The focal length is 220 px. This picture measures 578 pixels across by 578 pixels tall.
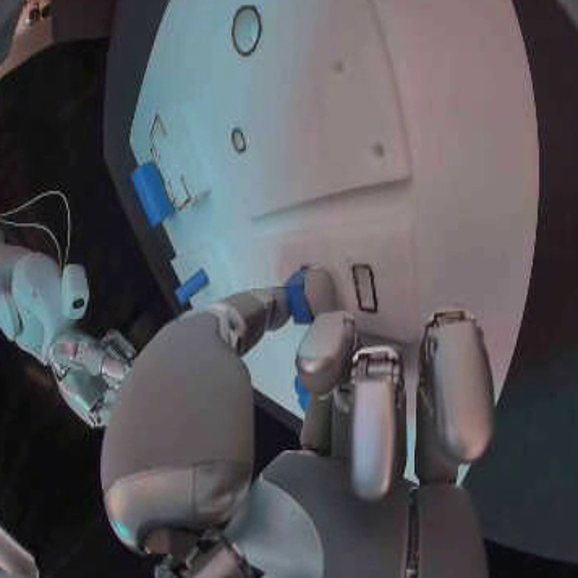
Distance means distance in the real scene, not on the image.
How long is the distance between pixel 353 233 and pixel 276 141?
57 millimetres

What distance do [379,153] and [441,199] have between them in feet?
0.10

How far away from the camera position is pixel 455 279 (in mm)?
86

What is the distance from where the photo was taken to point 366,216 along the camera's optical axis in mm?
103

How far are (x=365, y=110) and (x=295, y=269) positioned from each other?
9.0 centimetres

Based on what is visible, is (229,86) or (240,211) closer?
(229,86)

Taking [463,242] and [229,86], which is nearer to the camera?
[463,242]

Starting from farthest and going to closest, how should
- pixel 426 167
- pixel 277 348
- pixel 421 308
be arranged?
pixel 277 348, pixel 421 308, pixel 426 167

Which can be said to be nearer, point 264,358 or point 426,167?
point 426,167

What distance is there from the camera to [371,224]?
0.337 feet

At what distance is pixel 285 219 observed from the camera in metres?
0.14

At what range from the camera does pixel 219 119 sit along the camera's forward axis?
0.424ft

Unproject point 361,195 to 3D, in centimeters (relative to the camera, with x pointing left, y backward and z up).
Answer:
(-3.5, -10.1, 3.7)

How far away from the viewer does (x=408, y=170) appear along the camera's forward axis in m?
0.08

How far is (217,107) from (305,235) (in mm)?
90

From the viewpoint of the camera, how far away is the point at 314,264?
0.14m

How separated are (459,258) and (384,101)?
0.06 meters

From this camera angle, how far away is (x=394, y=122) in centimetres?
7.4

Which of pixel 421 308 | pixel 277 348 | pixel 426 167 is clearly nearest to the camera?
pixel 426 167

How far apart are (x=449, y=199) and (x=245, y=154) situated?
0.11 metres

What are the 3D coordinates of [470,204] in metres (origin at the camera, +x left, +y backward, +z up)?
(-0.073, -0.071, 0.030)

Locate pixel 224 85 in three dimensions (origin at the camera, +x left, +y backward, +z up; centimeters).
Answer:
(3.9, -11.4, 10.1)

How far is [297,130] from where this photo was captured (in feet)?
0.33
